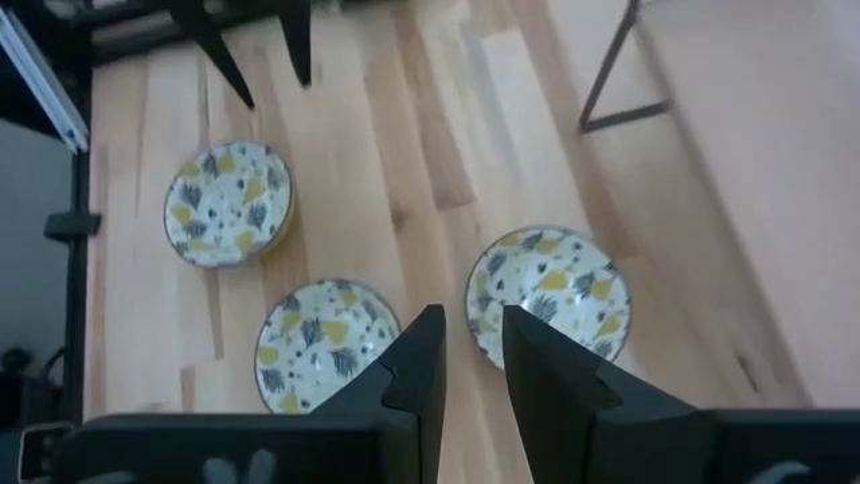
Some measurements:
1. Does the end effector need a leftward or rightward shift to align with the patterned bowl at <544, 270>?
Right, as far as I can tell.
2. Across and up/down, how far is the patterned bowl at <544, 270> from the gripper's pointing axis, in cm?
It's 8.4 cm right and 9.5 cm down.
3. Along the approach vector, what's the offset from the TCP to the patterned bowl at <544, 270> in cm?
The patterned bowl at <544, 270> is 24.2 cm ahead.
